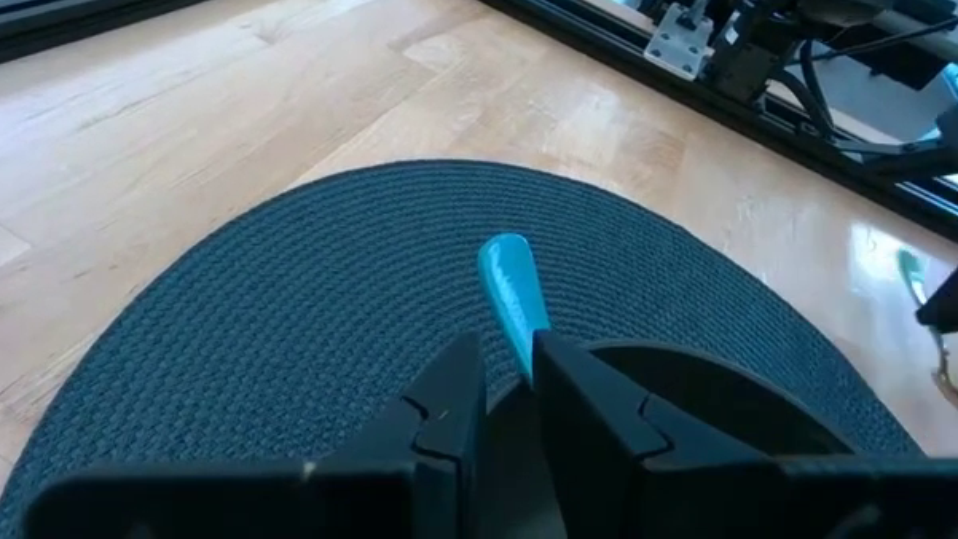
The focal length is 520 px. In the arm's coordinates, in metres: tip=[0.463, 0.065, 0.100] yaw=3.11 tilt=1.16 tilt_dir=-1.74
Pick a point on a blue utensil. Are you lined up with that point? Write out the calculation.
Blue utensil: pixel (507, 267)
Spot straight below the gripper: (402, 505)
Gap right in the picture ~ 0.002 m
Gap up in the picture ~ 0.024 m
Picture right, in the arm's axes = (cos(yaw), sin(yaw)) = (cos(3.11), sin(3.11)) = (-1.000, 0.032)
Picture up, in the arm's axes = (-sin(yaw), cos(yaw)) = (-0.032, -1.000)
Move = gap right * picture right + gap up * picture up = 0.002 * (-1.000, 0.032) + 0.024 * (-0.032, -1.000) = (-0.003, -0.024) m
Goal = tip + move = (0.463, 0.065) + (-0.003, -0.024) = (0.460, 0.041) m
Length of the move = sqrt((-0.003)**2 + (-0.024)**2) = 0.024 m
Lined up (within 0.02 m)? 0.024 >= 0.02, so no
